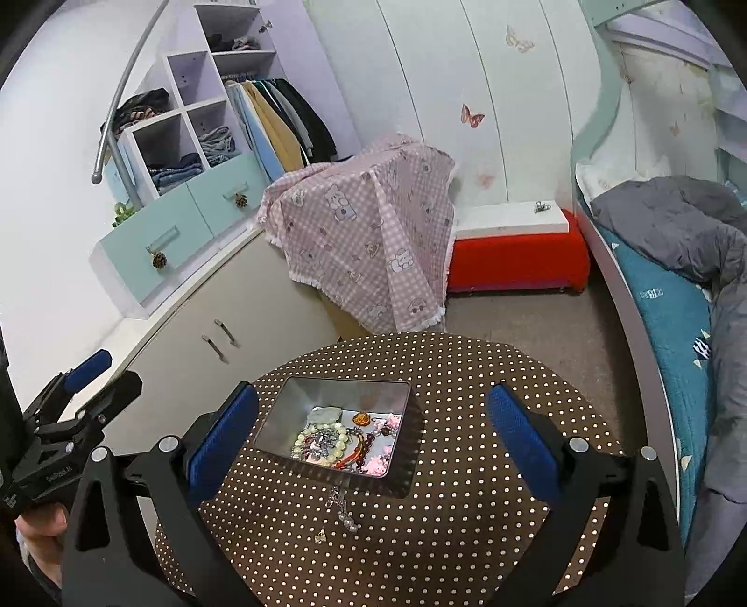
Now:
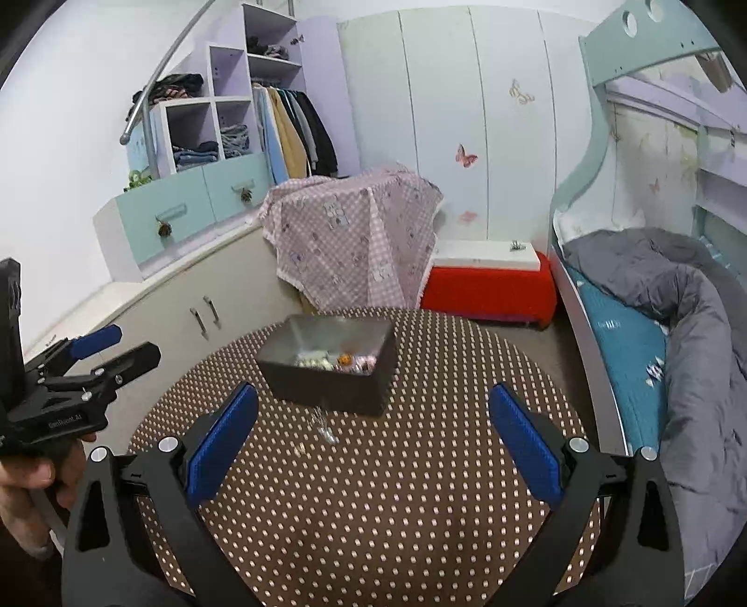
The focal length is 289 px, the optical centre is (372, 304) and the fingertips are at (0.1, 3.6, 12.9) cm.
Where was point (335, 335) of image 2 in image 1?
[348, 393]
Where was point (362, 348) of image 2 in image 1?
[381, 406]
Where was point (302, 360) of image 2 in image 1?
[313, 424]
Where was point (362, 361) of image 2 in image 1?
[382, 423]
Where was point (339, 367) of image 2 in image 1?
[356, 427]
